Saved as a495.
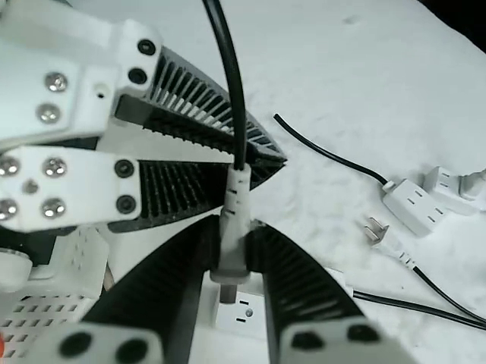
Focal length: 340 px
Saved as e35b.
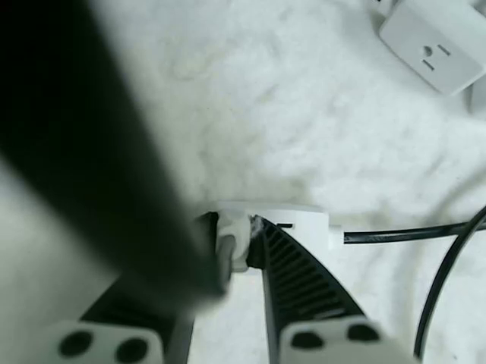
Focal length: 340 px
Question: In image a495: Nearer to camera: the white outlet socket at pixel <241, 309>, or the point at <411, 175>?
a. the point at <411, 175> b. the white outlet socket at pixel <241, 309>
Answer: b.

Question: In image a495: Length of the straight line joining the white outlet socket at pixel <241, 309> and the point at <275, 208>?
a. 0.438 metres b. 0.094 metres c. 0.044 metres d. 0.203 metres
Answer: b.

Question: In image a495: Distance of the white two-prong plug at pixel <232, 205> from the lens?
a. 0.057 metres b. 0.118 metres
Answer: b.

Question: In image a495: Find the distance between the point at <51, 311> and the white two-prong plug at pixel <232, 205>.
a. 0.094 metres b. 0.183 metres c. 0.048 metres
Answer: b.

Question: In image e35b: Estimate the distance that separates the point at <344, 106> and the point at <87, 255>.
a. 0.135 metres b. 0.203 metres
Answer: a.

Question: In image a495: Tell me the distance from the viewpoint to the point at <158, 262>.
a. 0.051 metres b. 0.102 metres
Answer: b.

